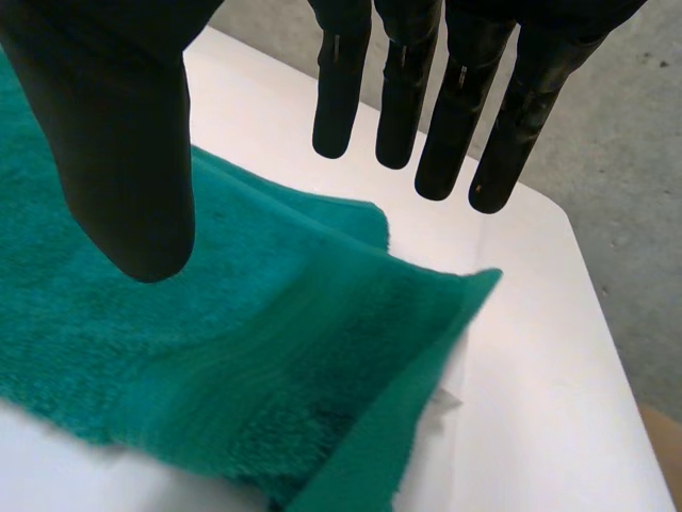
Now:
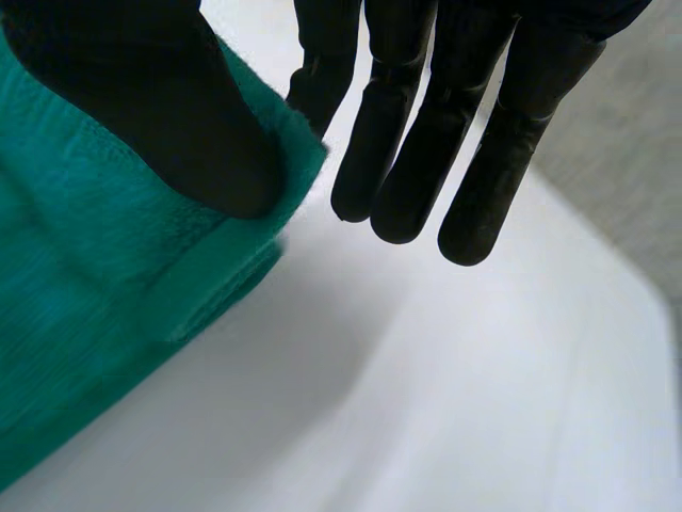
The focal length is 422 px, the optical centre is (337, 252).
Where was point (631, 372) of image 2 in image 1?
[538, 244]
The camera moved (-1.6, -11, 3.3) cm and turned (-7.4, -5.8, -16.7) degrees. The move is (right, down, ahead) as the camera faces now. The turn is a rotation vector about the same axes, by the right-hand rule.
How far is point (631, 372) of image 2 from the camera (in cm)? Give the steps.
Match in image 1: (538, 244)
Lens distortion: small
Without the rotation = (538, 244) rotated by (7.4, 5.8, 16.7) degrees = (595, 256)
Parallax in y = 256 - 372 = -116 px
Pixels from centre = 256 - 252 = 4 px
Depth = (focal length × move down - pixels from centre × move ahead) / parallax = (422 × (-11) - 4 × 3.3) / (-116) = (-4642 - 13.2) / (-116) = -4655.2 / (-116) = 40.1 cm
